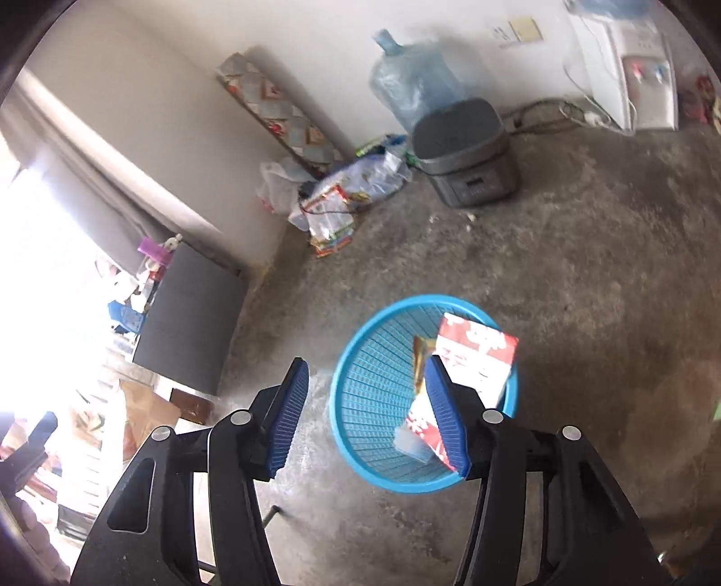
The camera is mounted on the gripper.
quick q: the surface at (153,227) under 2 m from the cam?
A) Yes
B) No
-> A
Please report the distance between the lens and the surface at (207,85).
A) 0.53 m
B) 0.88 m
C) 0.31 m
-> B
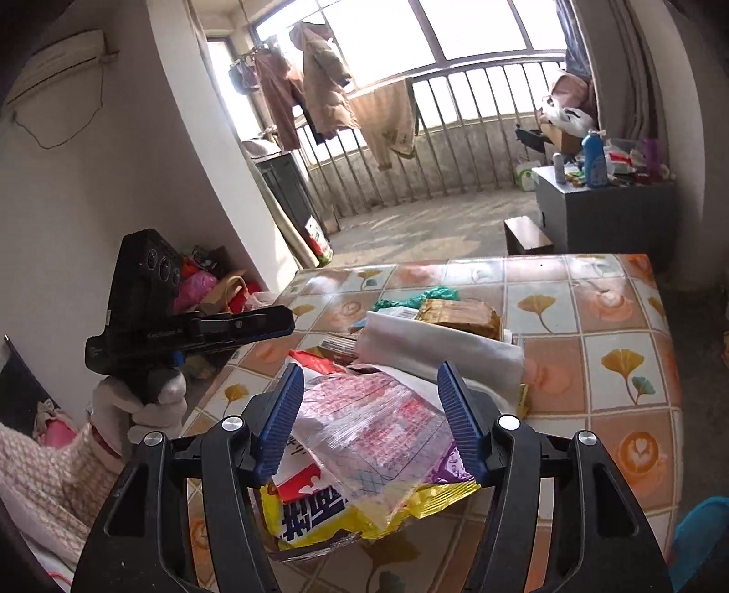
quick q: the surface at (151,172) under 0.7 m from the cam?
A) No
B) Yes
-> A
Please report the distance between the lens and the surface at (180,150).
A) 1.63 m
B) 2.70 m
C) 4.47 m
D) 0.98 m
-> D
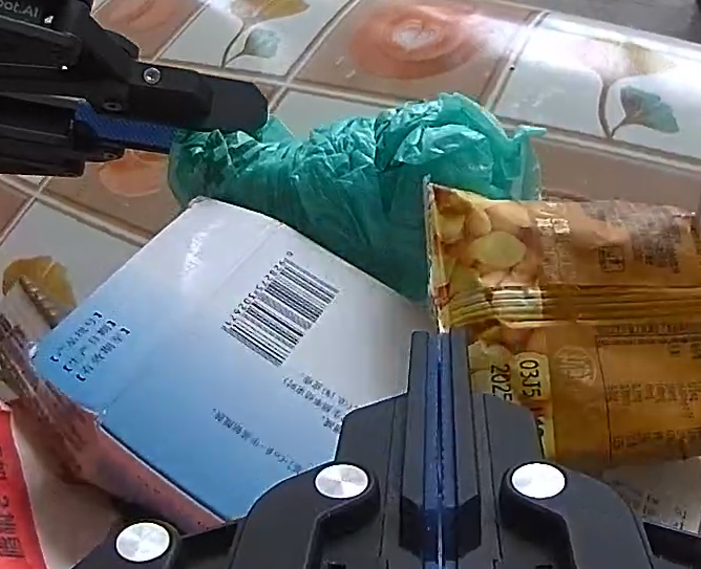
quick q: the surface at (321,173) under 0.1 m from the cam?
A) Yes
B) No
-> B
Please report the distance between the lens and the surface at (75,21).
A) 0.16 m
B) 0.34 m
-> A
